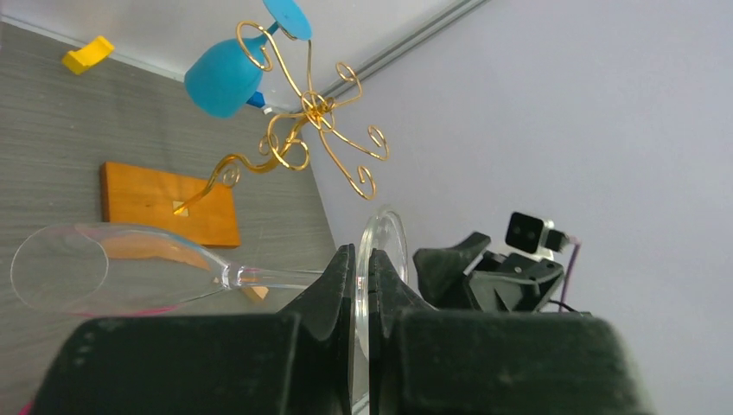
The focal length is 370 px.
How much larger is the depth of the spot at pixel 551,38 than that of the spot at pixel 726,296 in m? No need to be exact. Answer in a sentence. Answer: Taking the spot at pixel 726,296 as the reference, the spot at pixel 551,38 is farther away by 0.15 meters.
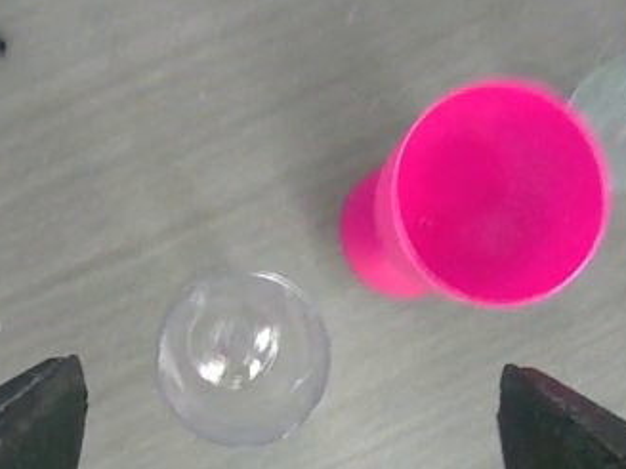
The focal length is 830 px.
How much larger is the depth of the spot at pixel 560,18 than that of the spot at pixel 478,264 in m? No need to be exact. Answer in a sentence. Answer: Taking the spot at pixel 478,264 as the reference, the spot at pixel 560,18 is farther away by 0.13 meters.
